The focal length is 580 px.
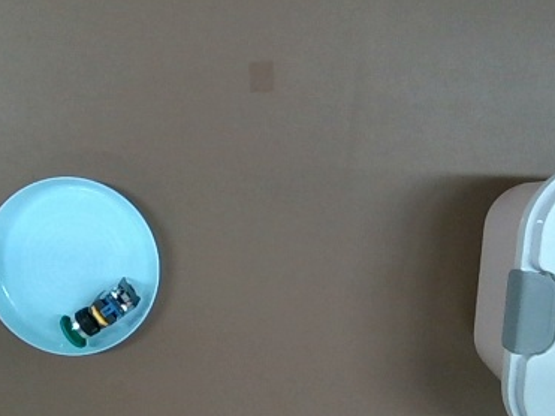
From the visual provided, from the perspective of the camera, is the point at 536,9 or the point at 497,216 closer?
the point at 497,216

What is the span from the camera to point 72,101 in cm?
57.3

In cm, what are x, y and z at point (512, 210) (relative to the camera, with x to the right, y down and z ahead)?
(19.4, 0.3, 51.0)

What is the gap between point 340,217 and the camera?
0.601m

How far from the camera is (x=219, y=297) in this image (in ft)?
1.964

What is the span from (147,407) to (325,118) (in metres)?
0.356

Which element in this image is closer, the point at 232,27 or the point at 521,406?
the point at 521,406

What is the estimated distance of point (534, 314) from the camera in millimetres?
461

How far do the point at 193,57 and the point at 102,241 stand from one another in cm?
20.8

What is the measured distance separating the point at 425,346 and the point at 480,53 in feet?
0.977

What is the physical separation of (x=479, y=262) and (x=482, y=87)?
174 millimetres

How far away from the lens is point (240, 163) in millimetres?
590

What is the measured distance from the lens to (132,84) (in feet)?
1.889

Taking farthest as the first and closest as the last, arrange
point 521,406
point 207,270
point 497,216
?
point 207,270 → point 497,216 → point 521,406

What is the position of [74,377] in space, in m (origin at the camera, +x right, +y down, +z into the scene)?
(-0.219, 0.183, 0.593)

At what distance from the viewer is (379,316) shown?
0.612 m

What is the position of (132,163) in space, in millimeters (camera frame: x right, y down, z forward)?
(-148, -45, 582)

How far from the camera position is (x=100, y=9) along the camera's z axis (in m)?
0.568

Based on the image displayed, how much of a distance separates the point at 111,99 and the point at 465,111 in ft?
1.155

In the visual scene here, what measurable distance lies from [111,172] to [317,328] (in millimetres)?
267

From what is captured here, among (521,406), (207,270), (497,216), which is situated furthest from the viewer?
(207,270)

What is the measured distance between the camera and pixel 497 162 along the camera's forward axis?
609mm
